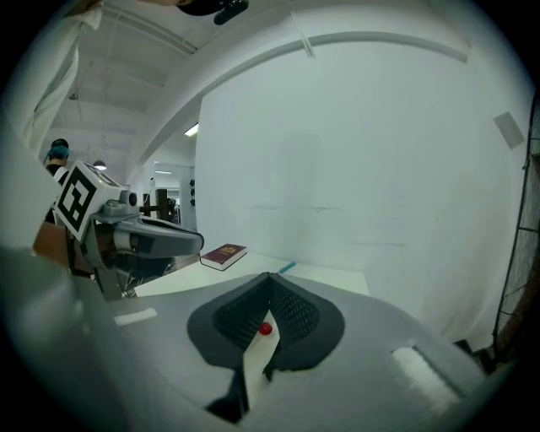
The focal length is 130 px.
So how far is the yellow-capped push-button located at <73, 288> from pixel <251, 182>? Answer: Yellow-capped push-button not visible
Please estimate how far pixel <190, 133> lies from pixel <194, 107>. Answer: 251.0 cm
